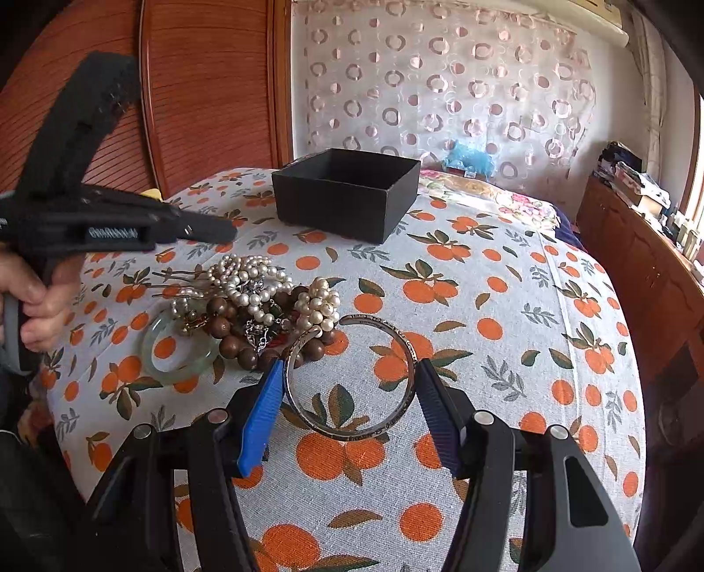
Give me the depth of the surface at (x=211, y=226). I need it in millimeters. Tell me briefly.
154 millimeters or so.

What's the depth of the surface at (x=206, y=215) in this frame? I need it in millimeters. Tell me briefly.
About 153 millimeters.

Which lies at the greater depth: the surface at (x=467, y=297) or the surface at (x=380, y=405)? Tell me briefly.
The surface at (x=467, y=297), it's more distant.

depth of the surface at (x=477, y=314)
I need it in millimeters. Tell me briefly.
191 millimeters from the camera.

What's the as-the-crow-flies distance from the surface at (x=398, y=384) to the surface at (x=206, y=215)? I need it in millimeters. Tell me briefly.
160 millimeters or so.

